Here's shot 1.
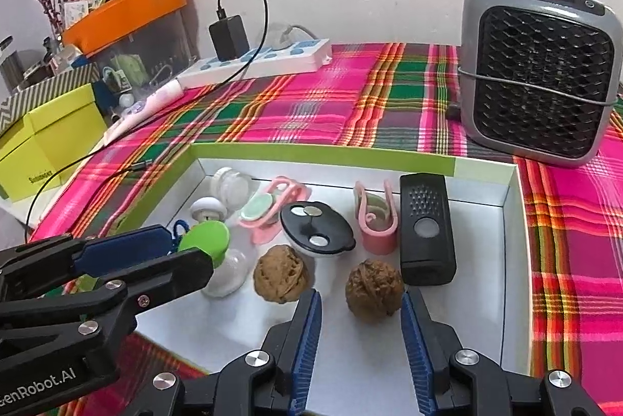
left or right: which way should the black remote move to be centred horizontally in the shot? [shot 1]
Left.

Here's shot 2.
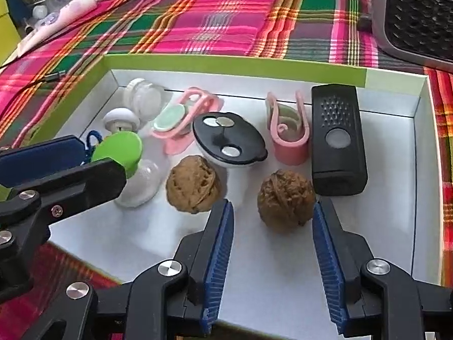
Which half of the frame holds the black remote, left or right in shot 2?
Right.

